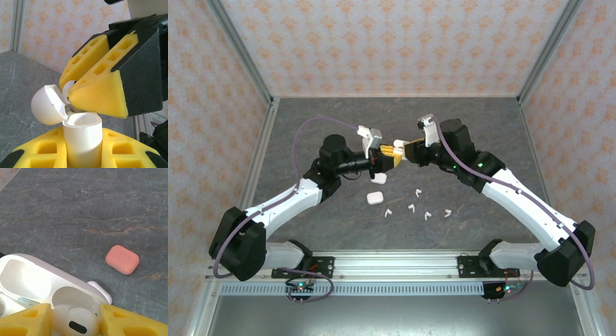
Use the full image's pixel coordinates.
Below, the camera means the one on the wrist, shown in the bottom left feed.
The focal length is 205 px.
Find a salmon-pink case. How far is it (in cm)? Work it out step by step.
Position in the image: (122, 259)
Edges: (108, 251), (136, 268)
Span in the image = √((136 - 108)² + (268 - 251)²) = 33 px
Real span ≈ 5.9 cm
Distance from the camera = focal length · real span / span in the image = 205 · 5.9 / 33 = 36.7 cm
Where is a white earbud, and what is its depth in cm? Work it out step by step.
Position in the image: (73, 324)
Edges: (62, 334), (98, 320)
Span in the image = √((98 - 62)² + (334 - 320)²) = 39 px
Real span ≈ 1.6 cm
Distance from the camera = focal length · real span / span in the image = 205 · 1.6 / 39 = 8.4 cm
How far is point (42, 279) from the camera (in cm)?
9.7
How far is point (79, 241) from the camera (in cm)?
45.6
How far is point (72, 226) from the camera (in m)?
0.487
